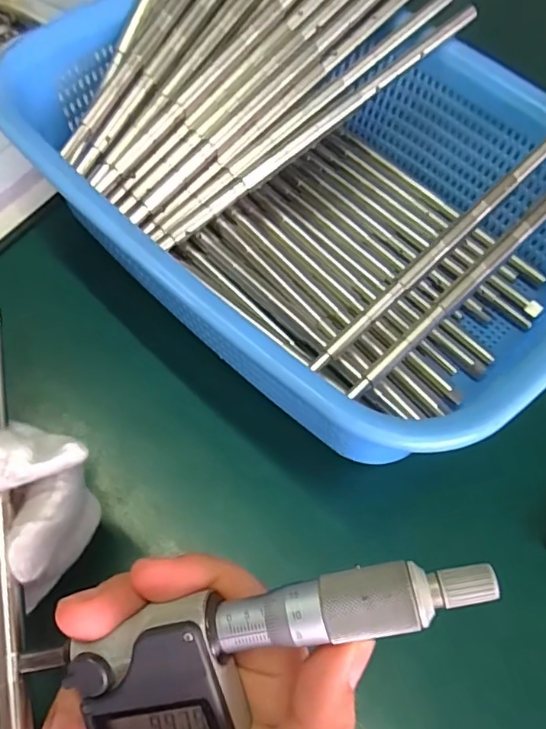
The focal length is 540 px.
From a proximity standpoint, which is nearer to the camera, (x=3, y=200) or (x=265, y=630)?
(x=265, y=630)

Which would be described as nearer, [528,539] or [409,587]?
[409,587]

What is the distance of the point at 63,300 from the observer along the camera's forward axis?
0.296 metres

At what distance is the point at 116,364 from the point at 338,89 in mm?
184

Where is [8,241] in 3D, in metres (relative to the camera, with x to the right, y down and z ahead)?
(-0.149, -0.066, 0.315)

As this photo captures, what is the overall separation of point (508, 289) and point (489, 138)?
0.080 m

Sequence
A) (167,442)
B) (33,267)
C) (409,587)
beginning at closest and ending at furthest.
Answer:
(409,587)
(167,442)
(33,267)

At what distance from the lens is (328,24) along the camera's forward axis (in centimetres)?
31.0

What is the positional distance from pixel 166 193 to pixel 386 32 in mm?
142

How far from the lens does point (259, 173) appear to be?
296 mm

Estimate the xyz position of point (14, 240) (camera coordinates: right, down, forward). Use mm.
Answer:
(-146, -67, 316)

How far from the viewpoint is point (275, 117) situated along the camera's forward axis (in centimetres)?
30.6

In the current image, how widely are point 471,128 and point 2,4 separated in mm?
314

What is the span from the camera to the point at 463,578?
5.34 inches

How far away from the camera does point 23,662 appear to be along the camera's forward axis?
15.4cm

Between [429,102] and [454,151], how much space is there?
30 millimetres

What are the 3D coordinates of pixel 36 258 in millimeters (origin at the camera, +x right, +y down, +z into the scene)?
(-130, -56, 307)

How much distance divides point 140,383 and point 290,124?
0.156 meters

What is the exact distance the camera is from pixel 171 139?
29.9 centimetres

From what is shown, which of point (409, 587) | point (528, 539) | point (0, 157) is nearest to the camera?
point (409, 587)

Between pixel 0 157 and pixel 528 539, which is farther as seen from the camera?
pixel 0 157

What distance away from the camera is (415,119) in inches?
13.30

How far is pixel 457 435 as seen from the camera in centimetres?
18.9
